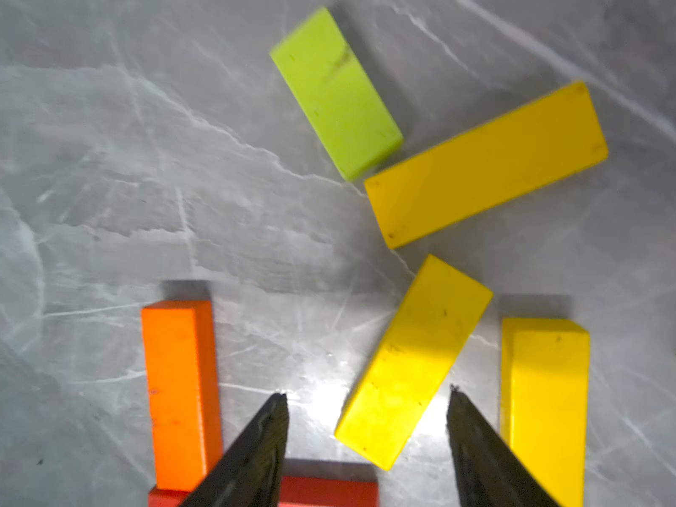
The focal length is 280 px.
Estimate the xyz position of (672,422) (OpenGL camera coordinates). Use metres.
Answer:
(0.148, -0.070, -0.116)

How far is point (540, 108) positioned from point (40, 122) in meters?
0.249

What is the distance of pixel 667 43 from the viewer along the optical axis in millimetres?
103

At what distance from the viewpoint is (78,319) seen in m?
0.174

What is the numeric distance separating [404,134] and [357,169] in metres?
0.030

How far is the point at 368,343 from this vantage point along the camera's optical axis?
0.464 ft

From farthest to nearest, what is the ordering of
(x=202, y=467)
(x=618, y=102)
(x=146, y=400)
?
(x=146, y=400), (x=202, y=467), (x=618, y=102)

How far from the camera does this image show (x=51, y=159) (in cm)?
16.7

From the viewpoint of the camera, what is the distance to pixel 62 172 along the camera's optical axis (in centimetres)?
16.6

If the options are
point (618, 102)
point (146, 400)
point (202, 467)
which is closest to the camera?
point (618, 102)

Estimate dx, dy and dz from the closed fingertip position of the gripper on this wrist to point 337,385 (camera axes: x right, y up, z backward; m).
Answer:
(-0.007, -0.014, -0.051)

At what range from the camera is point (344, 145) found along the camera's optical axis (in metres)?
0.121

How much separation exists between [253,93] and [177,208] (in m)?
0.068

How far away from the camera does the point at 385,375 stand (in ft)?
0.415

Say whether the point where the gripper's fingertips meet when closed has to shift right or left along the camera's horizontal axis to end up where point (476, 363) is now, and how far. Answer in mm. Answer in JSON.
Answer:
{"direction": "right", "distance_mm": 59}

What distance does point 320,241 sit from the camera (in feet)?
0.463

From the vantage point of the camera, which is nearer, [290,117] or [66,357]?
[290,117]

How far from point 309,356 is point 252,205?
3.04 inches

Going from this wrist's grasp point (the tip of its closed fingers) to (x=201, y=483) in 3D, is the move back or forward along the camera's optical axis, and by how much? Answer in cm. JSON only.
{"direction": "back", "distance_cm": 2.8}

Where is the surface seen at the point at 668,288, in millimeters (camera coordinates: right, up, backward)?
(142, -14, -112)

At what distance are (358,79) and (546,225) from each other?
0.101 meters

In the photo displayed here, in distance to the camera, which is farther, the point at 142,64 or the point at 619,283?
the point at 142,64

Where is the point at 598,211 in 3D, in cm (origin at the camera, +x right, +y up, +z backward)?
(11.3, 1.7, -11.5)

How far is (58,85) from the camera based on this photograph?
162 mm

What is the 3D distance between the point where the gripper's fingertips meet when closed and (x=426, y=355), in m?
0.042

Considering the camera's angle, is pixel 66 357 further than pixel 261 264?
Yes

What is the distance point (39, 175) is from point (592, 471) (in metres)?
0.316
